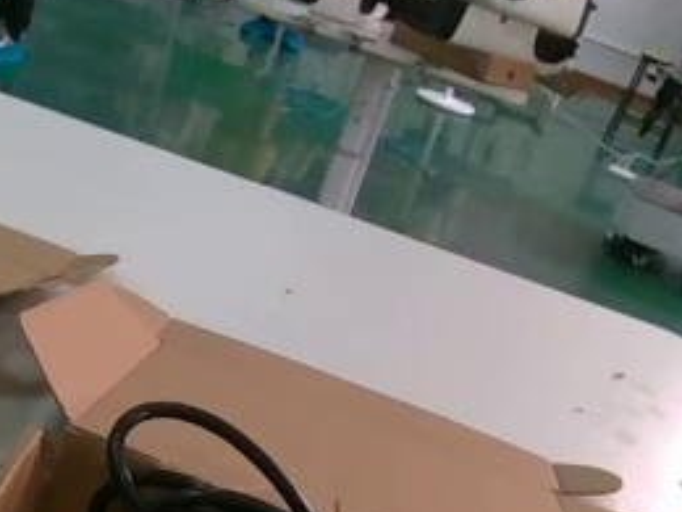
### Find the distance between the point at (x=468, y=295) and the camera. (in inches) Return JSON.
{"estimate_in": 30.4}

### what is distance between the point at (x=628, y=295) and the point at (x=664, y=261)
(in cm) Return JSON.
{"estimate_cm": 30.8}

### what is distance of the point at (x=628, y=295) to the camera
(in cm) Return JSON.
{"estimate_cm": 278.5}

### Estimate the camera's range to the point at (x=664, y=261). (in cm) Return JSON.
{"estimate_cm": 302.8}

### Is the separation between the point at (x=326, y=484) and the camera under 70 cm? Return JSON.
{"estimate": true}

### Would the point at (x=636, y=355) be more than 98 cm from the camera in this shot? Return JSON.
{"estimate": false}

